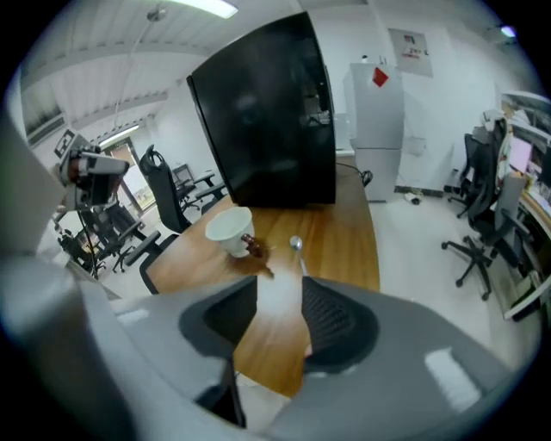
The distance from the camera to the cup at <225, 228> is 11.6 inches.
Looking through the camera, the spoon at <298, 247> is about 10.9 inches away.
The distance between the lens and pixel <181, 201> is 88.2 inches.
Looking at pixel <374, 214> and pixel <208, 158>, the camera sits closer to pixel <374, 214>.
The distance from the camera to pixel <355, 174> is 19.9 inches.
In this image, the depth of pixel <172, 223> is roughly 30.7 inches.
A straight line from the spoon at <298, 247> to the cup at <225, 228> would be 6.9 inches long.
